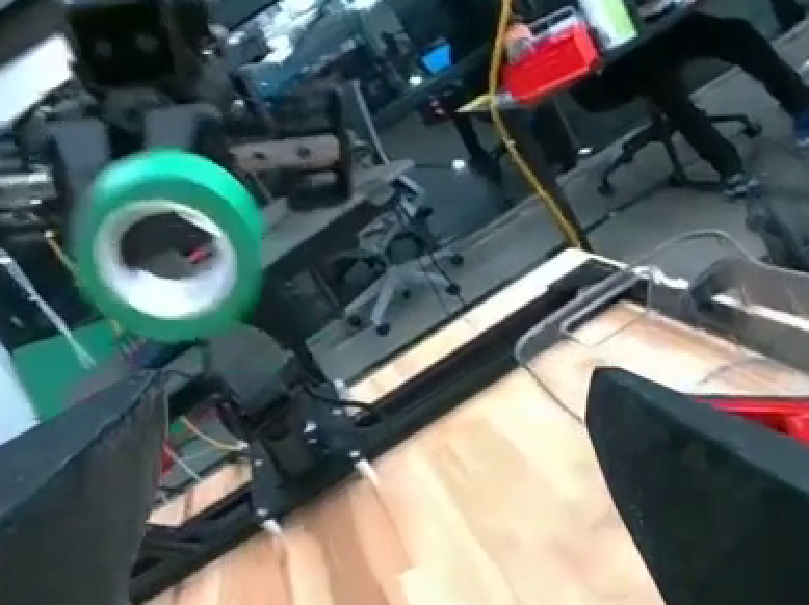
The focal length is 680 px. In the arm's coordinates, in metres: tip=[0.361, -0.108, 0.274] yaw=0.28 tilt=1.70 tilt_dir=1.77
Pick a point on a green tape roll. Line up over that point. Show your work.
Green tape roll: at (167, 181)
Going straight down, the gripper lands: below the image
Error right in the image: about -0.039 m
Error up in the image: about 0.113 m
Image right, in the arm's axes = (cos(yaw), sin(yaw)) = (cos(0.28), sin(0.28)) = (0.961, 0.276)
Image up, in the arm's axes = (-sin(yaw), cos(yaw)) = (-0.276, 0.961)
Move = error right * image right + error up * image up = -0.039 * (0.961, 0.276) + 0.113 * (-0.276, 0.961) = (-0.069, 0.098) m
Goal = tip + move = (0.361, -0.108) + (-0.069, 0.098) = (0.292, -0.010) m
Length of the move = sqrt((-0.069)^2 + 0.098^2) = 0.120 m
Lined up before the move (within 0.02 m)? 0.120 >= 0.02, so no
